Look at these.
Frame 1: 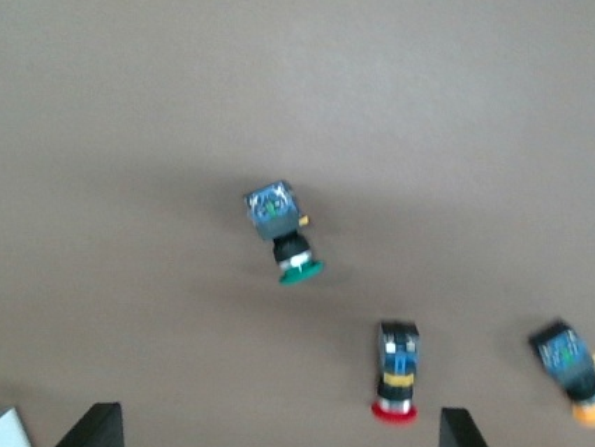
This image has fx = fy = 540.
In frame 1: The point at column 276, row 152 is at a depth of 43.6cm.
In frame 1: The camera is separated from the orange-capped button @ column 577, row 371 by 42.1cm.
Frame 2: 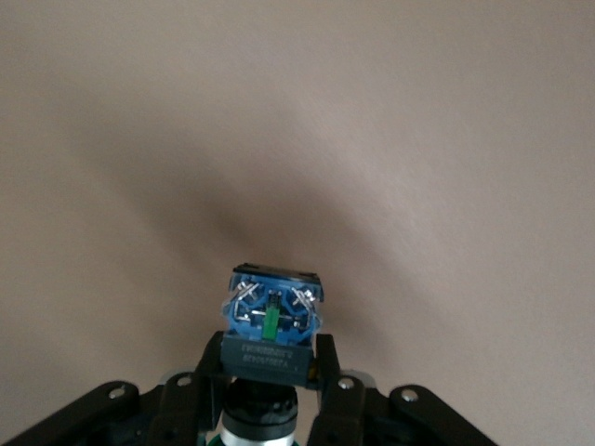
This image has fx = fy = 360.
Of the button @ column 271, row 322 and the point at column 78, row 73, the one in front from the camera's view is the button @ column 271, row 322.
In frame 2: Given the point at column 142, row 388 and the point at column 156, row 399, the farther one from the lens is the point at column 142, row 388.
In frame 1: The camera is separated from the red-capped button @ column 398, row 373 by 42.6cm.
